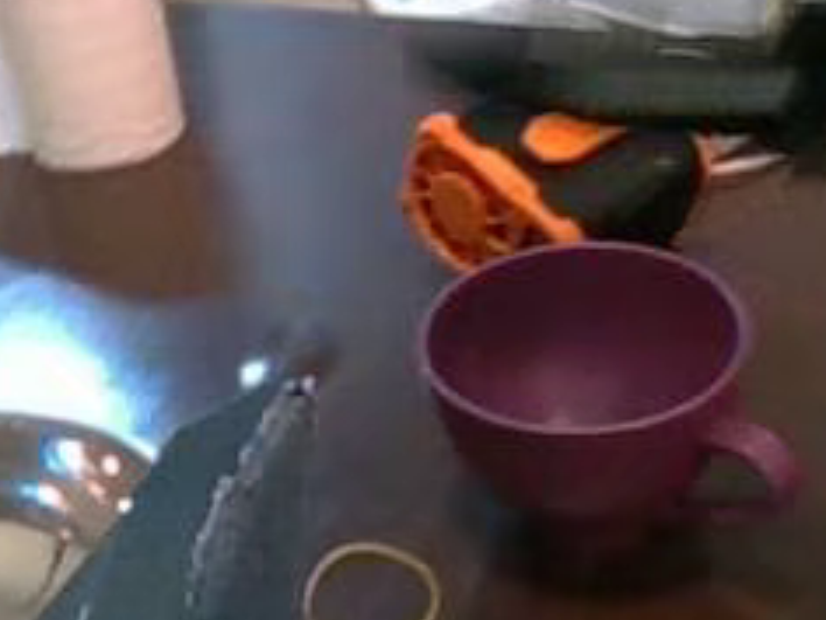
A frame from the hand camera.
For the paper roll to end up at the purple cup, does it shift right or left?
right

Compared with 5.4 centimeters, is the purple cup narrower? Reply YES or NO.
NO

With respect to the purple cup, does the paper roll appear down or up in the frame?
up

